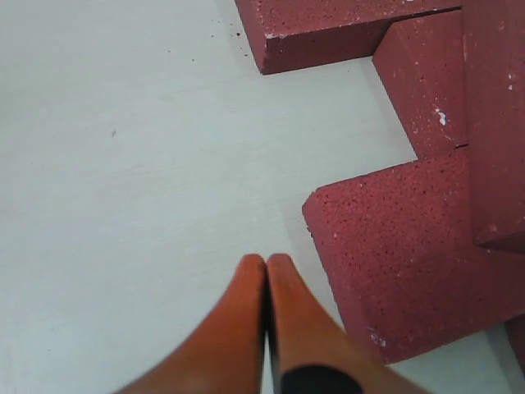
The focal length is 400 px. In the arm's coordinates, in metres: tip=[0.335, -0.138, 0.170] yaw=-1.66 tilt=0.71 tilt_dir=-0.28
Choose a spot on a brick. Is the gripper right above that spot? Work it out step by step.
Brick: pixel (418, 57)
Spot straight below the gripper: (220, 306)
Error right in the image ≈ 0.151 m
Error up in the image ≈ 0.195 m
Image right, in the arm's axes = (cos(yaw), sin(yaw)) = (cos(-1.66), sin(-1.66)) = (-0.089, -0.996)
Image up, in the arm's axes = (-sin(yaw), cos(yaw)) = (0.996, -0.089)
Move = error right × image right + error up × image up = 0.151 × (-0.089, -0.996) + 0.195 × (0.996, -0.089) = (0.181, -0.168) m
Goal = tip + move = (0.335, -0.138) + (0.181, -0.168) = (0.516, -0.306) m
Length of the move = √(0.181² + (-0.168)²) = 0.247 m
Lined up (within 0.02 m)? 0.247 ≥ 0.02, so no
